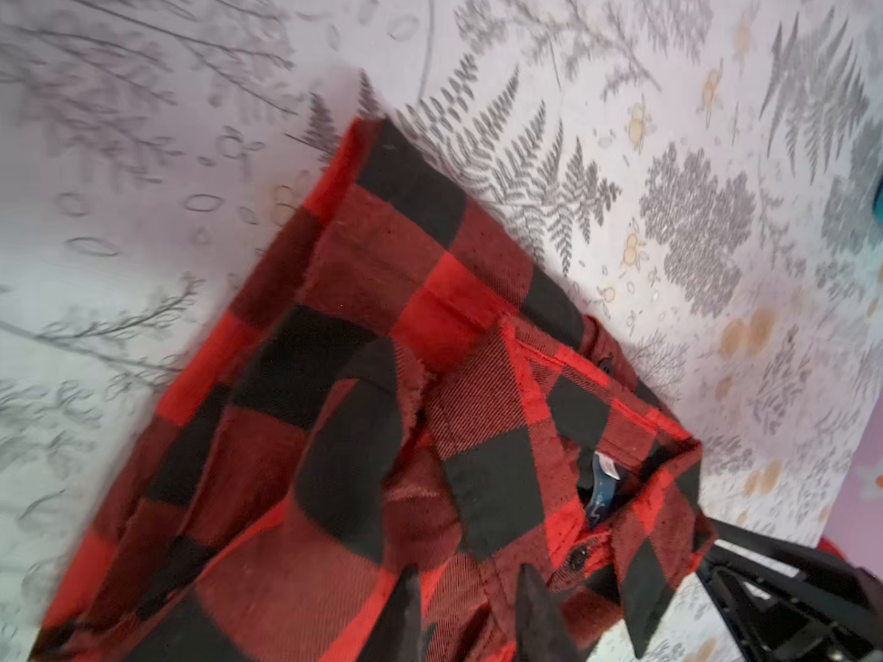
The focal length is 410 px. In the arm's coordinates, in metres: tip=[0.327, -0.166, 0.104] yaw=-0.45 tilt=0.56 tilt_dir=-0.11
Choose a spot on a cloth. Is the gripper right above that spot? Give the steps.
Cloth: pixel (278, 442)
Spot straight below the gripper: (353, 417)
Gap right in the image ~ -0.031 m
Gap up in the image ~ 0.009 m (measured parallel to the ground, though from here the point appears below the landing spot)
Image right, in the arm's axes = (cos(yaw), sin(yaw)) = (cos(-0.45), sin(-0.45)) = (0.900, -0.435)
Image up, in the arm's axes = (-sin(yaw), cos(yaw)) = (0.435, 0.900)
Move = gap right * image right + gap up * image up = -0.031 * (0.900, -0.435) + 0.009 * (0.435, 0.900) = (-0.024, 0.022) m
Goal = tip + move = (0.327, -0.166) + (-0.024, 0.022) = (0.303, -0.144) m
Length of the move = sqrt((-0.024)**2 + 0.022**2) = 0.033 m
Lined up (within 0.02 m)? 0.033 >= 0.02, so no
